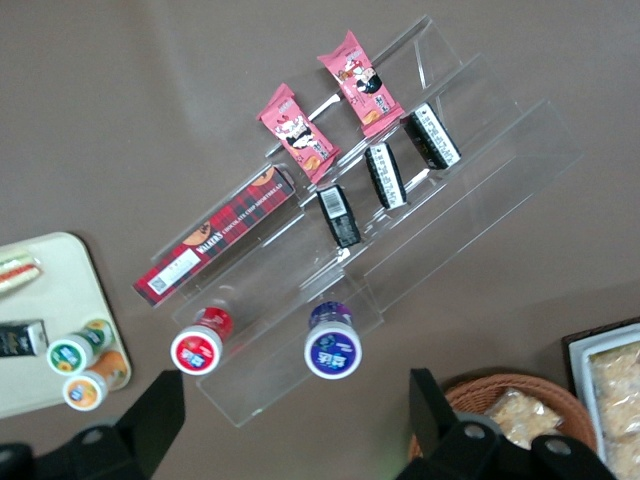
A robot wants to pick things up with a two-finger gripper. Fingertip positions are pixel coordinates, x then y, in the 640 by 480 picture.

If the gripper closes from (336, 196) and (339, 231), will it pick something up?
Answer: No

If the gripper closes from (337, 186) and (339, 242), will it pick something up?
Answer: No

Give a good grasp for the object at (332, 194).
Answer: [[318, 222], [358, 205]]

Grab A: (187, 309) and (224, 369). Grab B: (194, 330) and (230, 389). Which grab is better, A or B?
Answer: A

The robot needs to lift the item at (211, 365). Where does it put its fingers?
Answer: [[176, 324], [230, 358]]

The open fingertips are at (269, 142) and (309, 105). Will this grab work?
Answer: Yes

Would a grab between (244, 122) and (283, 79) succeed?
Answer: No

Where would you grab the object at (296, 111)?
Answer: [[272, 139], [309, 112]]

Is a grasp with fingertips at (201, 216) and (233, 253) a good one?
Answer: Yes

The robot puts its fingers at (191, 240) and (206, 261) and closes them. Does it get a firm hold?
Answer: No

